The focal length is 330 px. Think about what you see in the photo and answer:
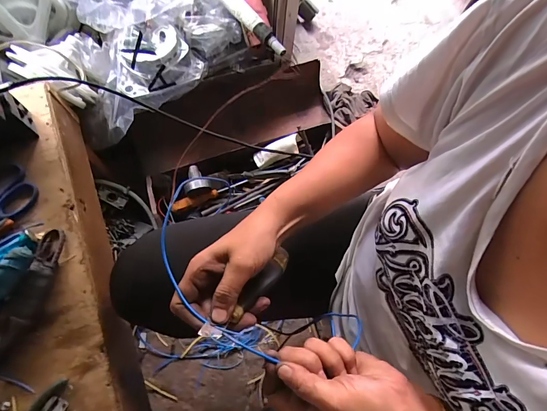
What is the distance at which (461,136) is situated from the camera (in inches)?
9.86

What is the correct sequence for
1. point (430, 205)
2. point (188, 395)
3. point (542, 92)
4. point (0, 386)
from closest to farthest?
point (542, 92), point (430, 205), point (0, 386), point (188, 395)

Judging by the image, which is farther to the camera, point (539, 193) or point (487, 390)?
point (487, 390)

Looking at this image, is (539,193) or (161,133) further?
(161,133)

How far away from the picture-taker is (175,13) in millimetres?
616

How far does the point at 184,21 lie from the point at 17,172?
15.88 inches

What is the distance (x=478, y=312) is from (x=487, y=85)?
156mm

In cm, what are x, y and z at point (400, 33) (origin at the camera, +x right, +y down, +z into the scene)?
(42.6, -57.6, 110.9)

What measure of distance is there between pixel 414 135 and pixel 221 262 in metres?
0.22

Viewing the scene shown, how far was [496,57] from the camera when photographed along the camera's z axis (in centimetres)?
21.6

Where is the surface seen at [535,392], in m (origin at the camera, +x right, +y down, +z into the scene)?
(0.155, 0.111, 0.196)

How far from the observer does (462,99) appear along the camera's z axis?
0.25 metres

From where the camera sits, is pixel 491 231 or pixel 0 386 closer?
pixel 491 231

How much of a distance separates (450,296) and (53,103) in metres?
0.61

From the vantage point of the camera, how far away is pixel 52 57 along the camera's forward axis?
563mm

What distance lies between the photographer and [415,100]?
0.29 meters

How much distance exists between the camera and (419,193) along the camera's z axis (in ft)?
0.89

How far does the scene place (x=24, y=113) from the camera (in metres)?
0.48

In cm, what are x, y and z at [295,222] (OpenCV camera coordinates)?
(2.4, 1.8, 35.6)

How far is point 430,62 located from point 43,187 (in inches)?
19.98

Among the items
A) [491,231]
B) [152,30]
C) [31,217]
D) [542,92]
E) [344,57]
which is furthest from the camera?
[344,57]

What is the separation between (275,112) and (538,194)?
25.55 inches

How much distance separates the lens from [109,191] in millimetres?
706
